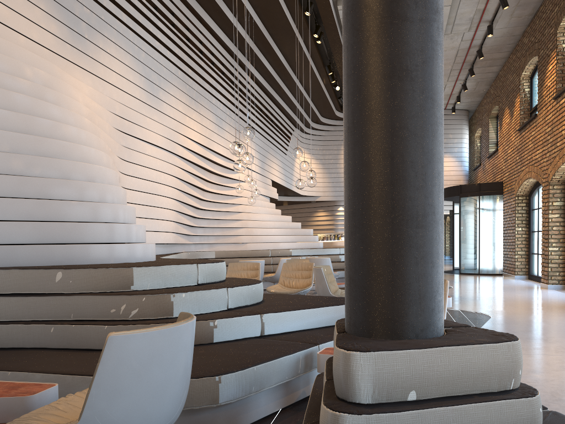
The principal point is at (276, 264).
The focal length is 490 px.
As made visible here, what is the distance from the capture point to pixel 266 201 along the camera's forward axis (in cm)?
1320

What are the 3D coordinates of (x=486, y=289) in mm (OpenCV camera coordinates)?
(4486, 533, 10415)

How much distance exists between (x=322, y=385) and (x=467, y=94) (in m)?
17.2

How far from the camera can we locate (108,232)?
13.7 feet

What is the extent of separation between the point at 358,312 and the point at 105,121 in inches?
197

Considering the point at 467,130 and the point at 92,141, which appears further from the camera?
the point at 467,130

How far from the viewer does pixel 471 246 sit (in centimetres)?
1486

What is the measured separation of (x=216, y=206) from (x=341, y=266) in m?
3.64

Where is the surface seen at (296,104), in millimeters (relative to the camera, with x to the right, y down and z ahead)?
(626, -5097, 15450)

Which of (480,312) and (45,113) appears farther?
(480,312)

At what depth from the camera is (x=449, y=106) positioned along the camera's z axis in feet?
60.4

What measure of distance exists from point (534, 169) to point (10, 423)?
11909 millimetres

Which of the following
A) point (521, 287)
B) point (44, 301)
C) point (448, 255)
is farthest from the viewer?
point (448, 255)

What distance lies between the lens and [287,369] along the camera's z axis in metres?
2.99

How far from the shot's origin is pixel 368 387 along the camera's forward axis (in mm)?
1542

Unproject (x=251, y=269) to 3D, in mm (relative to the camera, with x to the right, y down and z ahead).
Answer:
(-408, 72, 7778)

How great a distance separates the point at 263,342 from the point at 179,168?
17.7 ft

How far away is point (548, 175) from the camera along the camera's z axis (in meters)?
10.2

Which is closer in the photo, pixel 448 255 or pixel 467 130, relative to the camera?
pixel 467 130

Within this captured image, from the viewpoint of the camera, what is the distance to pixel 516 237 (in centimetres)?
1295

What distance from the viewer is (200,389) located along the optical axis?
2522mm

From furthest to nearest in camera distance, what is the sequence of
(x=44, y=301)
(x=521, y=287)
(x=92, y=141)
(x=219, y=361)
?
(x=521, y=287), (x=92, y=141), (x=44, y=301), (x=219, y=361)

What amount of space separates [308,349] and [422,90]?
6.31 feet
